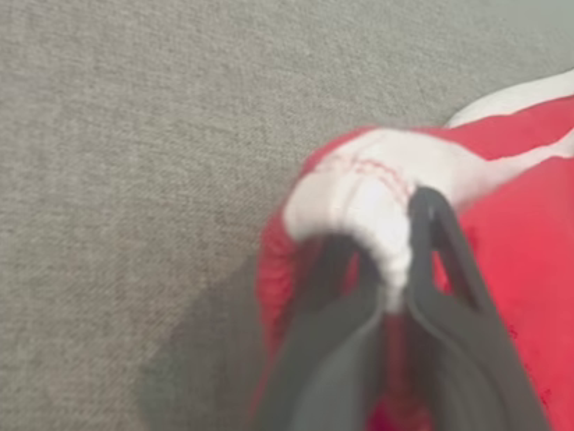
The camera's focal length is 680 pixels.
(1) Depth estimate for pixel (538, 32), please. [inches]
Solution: ~12.6 in
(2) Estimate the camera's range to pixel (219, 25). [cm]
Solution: ~19.3 cm
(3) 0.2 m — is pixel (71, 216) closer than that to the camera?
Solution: yes
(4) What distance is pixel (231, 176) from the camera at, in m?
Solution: ~0.167 m
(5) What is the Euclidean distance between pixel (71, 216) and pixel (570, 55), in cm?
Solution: ~26.9 cm
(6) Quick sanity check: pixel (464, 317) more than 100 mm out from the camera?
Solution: no
